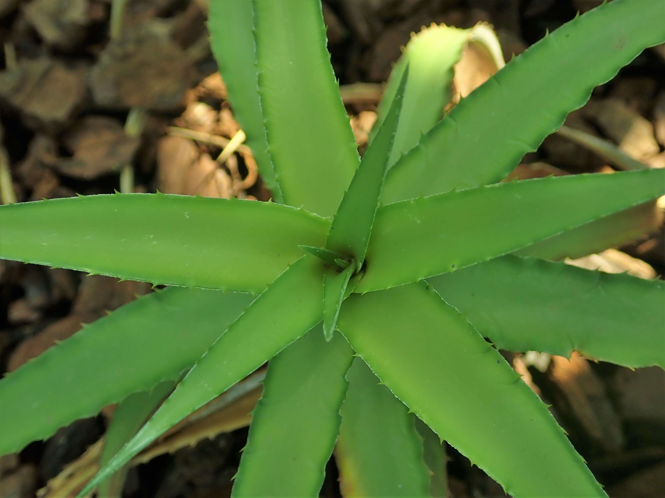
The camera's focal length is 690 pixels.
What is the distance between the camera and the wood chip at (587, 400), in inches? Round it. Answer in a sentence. The wood chip at (587, 400) sits 12 inches from the camera.
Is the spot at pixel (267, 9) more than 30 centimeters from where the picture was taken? no
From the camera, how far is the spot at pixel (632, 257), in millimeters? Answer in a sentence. The spot at pixel (632, 257) is at a depth of 336 millimeters.
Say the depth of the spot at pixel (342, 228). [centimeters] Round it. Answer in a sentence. Seen from the camera, the spot at pixel (342, 228) lies at a depth of 21 centimeters.
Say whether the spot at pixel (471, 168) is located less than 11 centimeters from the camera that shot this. no
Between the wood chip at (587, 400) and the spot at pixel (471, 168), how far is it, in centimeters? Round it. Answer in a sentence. The distance of the spot at pixel (471, 168) from the wood chip at (587, 400) is about 13 centimeters.
